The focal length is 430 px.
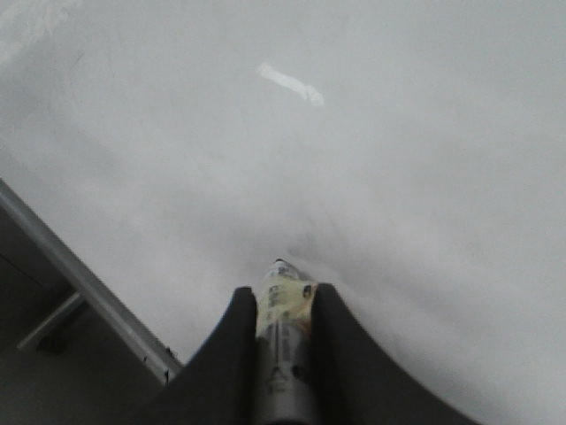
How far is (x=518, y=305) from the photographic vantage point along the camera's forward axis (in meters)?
0.16

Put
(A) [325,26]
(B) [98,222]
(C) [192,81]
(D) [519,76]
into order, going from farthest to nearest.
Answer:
(B) [98,222], (C) [192,81], (A) [325,26], (D) [519,76]

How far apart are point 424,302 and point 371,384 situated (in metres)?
0.12

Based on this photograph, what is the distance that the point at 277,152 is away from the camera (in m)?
0.21

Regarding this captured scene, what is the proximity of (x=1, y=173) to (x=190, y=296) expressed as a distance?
224 millimetres

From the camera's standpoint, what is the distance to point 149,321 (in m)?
0.28

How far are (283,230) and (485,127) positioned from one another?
4.04 inches

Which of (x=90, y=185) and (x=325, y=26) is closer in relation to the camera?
(x=325, y=26)

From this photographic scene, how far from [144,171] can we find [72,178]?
0.08m

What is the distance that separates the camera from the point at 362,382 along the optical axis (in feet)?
0.23

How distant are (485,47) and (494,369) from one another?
12.3cm

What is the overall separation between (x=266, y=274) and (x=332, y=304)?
0.13 m

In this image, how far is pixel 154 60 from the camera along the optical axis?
251 mm

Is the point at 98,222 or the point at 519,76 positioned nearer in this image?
the point at 519,76

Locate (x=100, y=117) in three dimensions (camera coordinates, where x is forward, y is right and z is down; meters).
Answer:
(0.283, -0.121, -0.056)

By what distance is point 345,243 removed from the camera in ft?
0.66

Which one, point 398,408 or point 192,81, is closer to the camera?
point 398,408

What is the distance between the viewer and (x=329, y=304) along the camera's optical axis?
0.10 m

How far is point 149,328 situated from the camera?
11.00 inches

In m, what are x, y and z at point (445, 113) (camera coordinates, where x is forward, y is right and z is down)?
(0.169, 0.062, -0.035)

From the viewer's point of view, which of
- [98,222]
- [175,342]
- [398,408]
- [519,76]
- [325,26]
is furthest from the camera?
[98,222]

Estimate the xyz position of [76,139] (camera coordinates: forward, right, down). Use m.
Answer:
(0.300, -0.144, -0.044)

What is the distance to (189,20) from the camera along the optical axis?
233 millimetres
